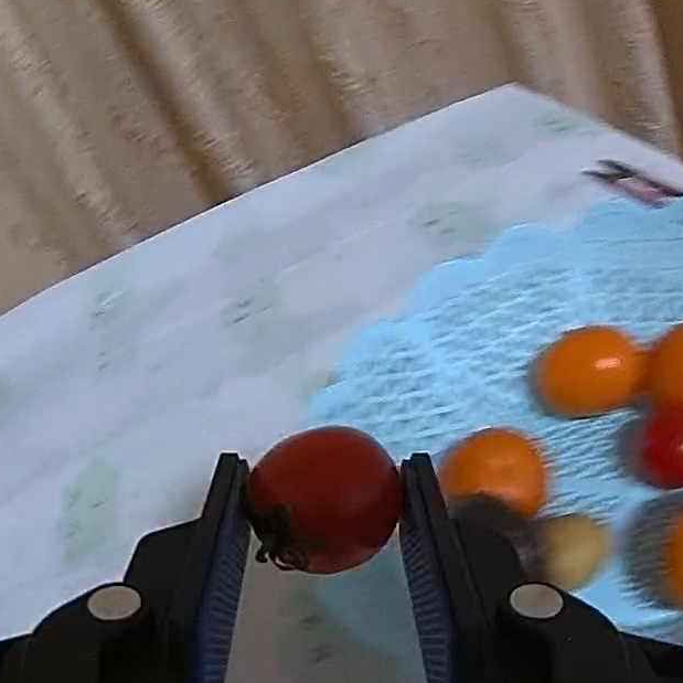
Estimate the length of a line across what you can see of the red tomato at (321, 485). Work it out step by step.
Actual size ≈ 2.5 cm
Edges: (310, 431), (340, 570)
Apparent size = √((340 - 310)² + (570 - 431)²) = 142 px
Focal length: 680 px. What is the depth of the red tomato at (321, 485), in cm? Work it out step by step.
Distance from the camera = focal length × actual size / apparent size = 680 × 2.5 / 142 = 12.0 cm
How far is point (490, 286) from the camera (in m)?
0.28
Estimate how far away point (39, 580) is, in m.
0.30
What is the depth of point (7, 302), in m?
0.74
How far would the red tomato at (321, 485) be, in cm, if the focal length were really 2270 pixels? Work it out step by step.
Distance from the camera = focal length × actual size / apparent size = 2270 × 2.5 / 142 = 40.0 cm
